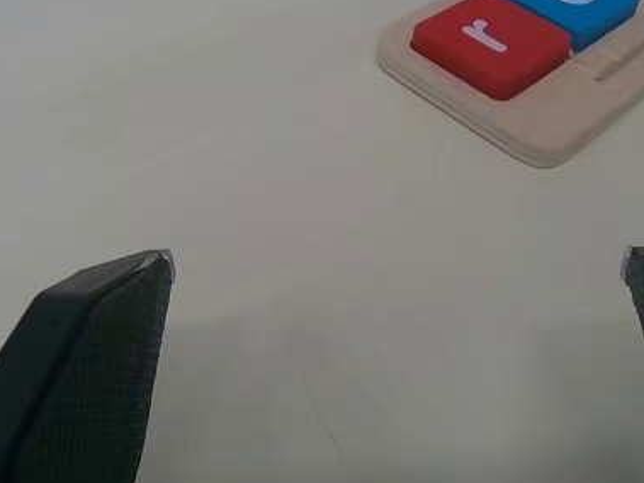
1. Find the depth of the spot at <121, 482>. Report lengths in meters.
About 0.080 meters.
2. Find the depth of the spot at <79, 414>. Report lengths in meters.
About 0.071 meters.
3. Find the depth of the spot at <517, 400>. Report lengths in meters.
About 0.114 meters.
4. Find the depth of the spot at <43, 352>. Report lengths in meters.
About 0.069 meters.
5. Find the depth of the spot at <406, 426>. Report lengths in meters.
About 0.113 meters.
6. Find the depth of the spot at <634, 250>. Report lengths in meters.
About 0.100 meters.
